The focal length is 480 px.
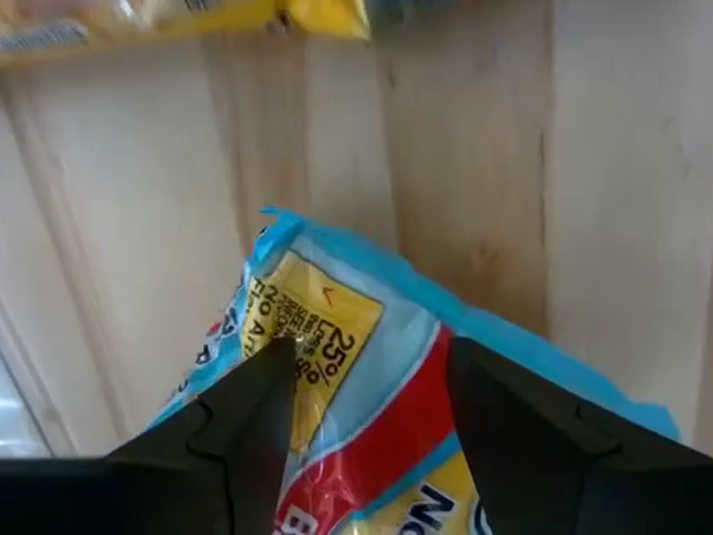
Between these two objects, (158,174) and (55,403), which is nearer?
(158,174)

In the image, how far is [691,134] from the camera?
12.8cm

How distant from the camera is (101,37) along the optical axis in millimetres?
88

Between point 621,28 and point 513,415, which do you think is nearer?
point 513,415

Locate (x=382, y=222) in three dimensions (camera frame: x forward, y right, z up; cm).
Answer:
(13.5, 0.7, 1.3)

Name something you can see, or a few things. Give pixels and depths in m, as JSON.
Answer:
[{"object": "blue snack packet", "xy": [340, 370], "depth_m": 0.102}]

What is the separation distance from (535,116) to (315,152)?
0.057 meters

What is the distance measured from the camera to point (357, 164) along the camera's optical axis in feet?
0.424

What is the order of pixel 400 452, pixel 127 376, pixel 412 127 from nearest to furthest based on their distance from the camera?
pixel 400 452 < pixel 412 127 < pixel 127 376

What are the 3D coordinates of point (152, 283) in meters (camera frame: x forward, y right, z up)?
(0.140, -0.061, -0.005)

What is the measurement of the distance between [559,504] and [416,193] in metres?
0.085

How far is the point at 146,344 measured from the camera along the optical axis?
14.6 cm

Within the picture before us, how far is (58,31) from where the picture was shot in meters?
0.086

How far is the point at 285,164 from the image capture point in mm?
129

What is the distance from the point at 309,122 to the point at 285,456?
0.268 feet

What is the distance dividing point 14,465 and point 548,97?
130 mm

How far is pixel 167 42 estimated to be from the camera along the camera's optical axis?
0.391ft

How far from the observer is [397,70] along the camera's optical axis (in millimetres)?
122
